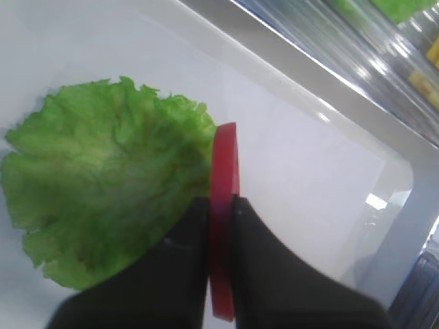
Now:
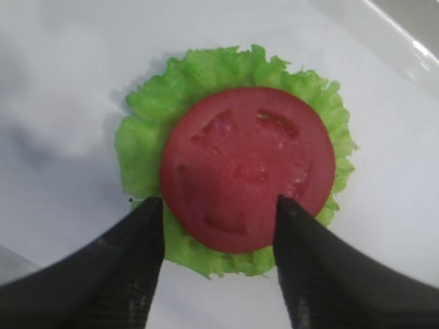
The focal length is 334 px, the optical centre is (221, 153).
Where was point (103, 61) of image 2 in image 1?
out of view
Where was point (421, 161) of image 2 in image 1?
[301, 162]
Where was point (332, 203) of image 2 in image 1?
hidden
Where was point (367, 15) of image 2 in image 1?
[232, 41]
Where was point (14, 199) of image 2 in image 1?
out of view
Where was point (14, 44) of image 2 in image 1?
out of view
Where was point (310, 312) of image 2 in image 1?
on the gripper
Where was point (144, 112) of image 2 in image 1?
[25, 147]
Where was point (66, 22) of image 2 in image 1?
out of view
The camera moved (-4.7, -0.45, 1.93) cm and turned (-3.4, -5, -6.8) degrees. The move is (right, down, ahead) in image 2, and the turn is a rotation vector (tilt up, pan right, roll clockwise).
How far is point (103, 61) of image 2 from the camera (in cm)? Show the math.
Same point in image 1: out of view, so can't triangulate
Estimated depth ≈ 17.6 cm
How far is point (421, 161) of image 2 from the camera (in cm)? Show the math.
Same point in image 1: (301, 162)
Lens distortion: small
Without the rotation = (301, 162) rotated by (3.4, 5, 6.8) degrees = (332, 154)
Disparity in x = 332 − 421 = -89 px
Pixels from centre = 332 − 221 = 111 px
Depth = (focal length × move right − pixels from centre × move ahead) / disparity = (334 × (-4.7) − 111 × 1.93) / (-89) = (-1569.8 − 214.23) / (-89) = -1784.03 / (-89) = 20.0 cm
